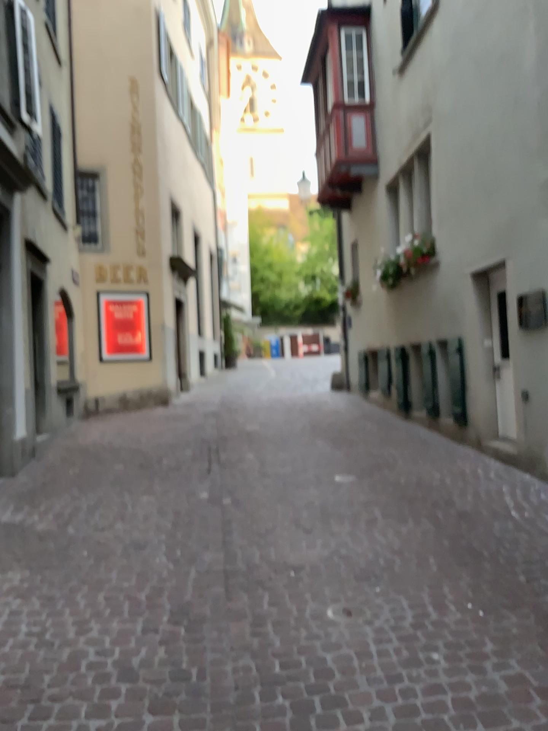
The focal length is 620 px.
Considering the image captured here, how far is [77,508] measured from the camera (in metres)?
4.82

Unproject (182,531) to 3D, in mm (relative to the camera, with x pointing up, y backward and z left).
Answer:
(-1190, -4371, 656)

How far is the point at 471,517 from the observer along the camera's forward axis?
4.33 meters

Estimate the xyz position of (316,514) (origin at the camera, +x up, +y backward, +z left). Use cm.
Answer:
(-113, -464, -31)

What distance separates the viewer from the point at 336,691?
243 cm

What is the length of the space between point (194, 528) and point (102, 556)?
739mm

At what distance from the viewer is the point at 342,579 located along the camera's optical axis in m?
3.47

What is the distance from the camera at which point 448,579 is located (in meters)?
3.38

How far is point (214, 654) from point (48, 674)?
2.29 feet

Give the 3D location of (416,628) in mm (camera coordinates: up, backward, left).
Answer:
(-1230, -2861, -658)

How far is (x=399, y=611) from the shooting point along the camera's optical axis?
3043mm

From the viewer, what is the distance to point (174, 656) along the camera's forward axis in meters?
2.73

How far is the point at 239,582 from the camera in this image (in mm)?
3500

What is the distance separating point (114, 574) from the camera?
11.9 feet

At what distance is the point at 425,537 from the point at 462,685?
1.66 m
